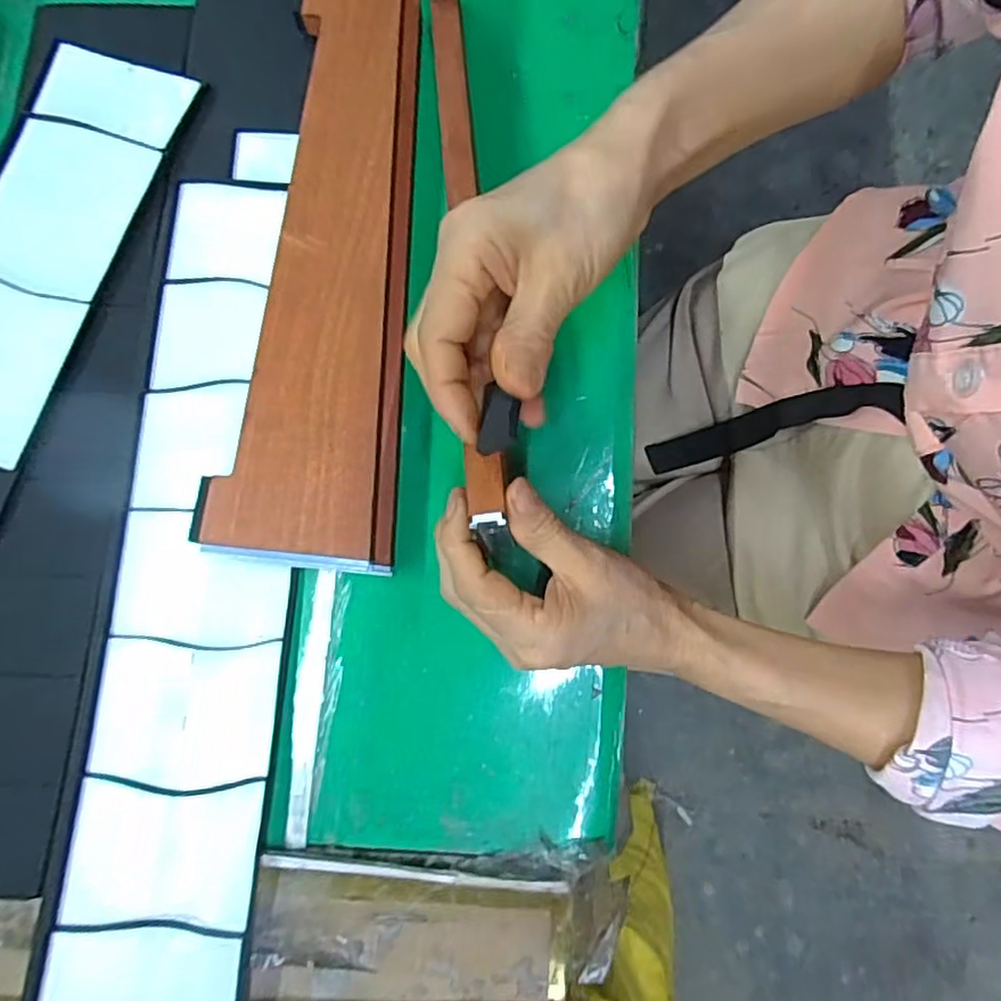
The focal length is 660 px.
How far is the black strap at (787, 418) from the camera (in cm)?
43.6
